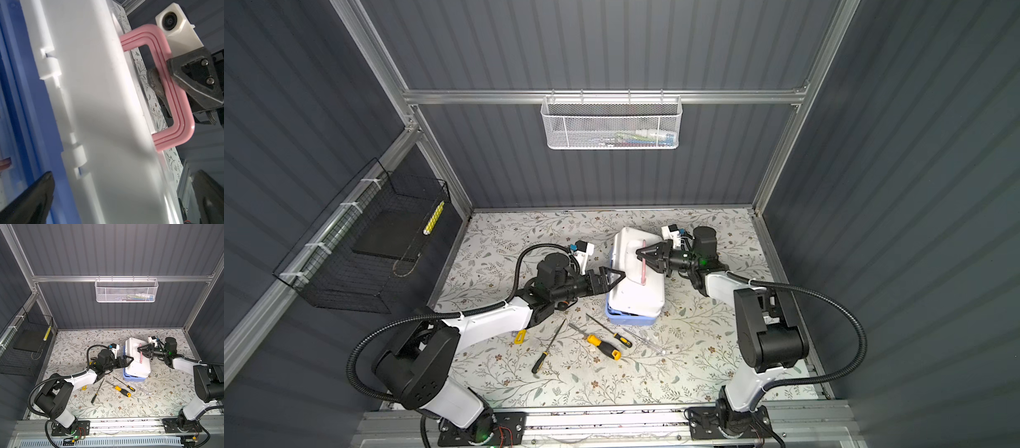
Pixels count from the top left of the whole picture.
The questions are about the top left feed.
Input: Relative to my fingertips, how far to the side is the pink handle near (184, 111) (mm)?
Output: right: 57 millimetres
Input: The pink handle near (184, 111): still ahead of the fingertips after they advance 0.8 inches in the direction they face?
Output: yes
